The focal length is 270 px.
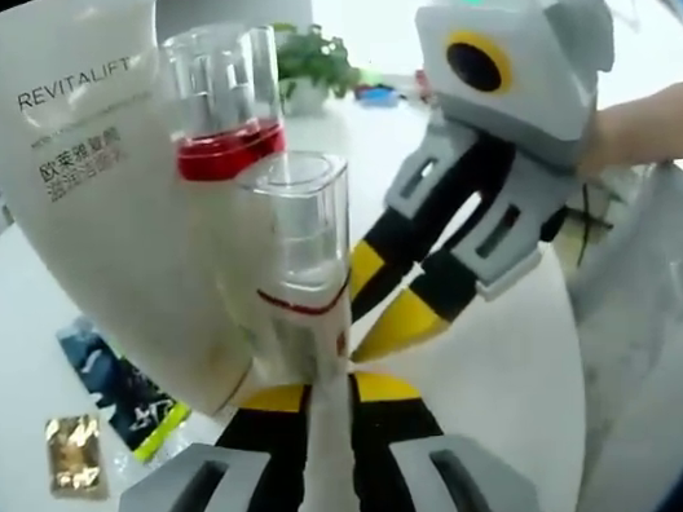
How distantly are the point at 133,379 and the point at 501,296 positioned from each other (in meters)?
0.275

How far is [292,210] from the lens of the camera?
6.6 centimetres

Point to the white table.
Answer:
(18, 340)

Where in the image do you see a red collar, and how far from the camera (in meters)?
[212,158], 0.072 meters

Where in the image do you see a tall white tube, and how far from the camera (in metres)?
[96,172], 0.041 metres

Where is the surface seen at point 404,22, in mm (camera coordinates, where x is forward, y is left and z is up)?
(1552, -541, 1827)

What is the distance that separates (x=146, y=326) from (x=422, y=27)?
14.2cm

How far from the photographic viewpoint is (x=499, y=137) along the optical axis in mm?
103

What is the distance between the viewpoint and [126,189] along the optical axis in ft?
0.166

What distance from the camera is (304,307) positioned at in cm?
8.1

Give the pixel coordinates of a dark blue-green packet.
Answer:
(128,385)

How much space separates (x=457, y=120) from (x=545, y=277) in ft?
0.596

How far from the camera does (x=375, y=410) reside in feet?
0.247

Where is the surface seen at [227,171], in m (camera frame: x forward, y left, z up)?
(0.076, 0.034, 0.026)

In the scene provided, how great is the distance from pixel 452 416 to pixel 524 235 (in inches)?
4.04

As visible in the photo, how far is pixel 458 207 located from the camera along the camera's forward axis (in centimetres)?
13.8

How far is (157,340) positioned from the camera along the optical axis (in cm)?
6.7

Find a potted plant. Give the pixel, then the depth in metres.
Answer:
(316, 62), 0.684 metres

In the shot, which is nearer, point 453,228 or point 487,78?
point 487,78

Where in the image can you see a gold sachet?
(76, 453)

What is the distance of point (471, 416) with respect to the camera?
0.124m

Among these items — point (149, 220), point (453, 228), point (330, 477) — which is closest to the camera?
point (149, 220)

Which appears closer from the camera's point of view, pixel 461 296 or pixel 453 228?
pixel 461 296
